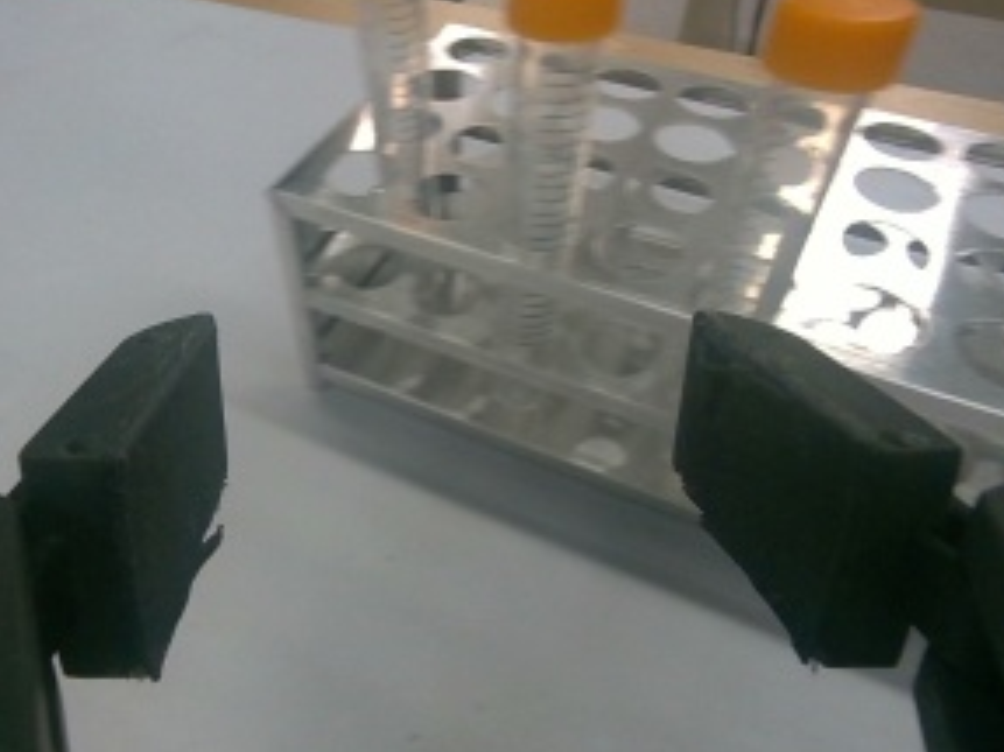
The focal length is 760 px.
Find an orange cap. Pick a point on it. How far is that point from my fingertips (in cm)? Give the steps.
Where the fingertips would meet: at (458, 418), depth ~ 11.2 cm
Orange cap: at (844, 26), depth ~ 11.4 cm
Forward = object depth - fingertip depth = 11.4 - 11.2 = 0.2 cm
Right of the fingertips ~ 5.9 cm
Down from the fingertips ~ -5.9 cm
Straight-line distance = sqrt(forward**2 + right**2 + down**2) = sqrt(0.2**2 + 5.9**2 + (-5.9)**2) = 8.3 cm
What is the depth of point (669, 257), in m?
0.163
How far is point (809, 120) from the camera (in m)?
0.125
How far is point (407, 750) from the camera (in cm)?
16.5
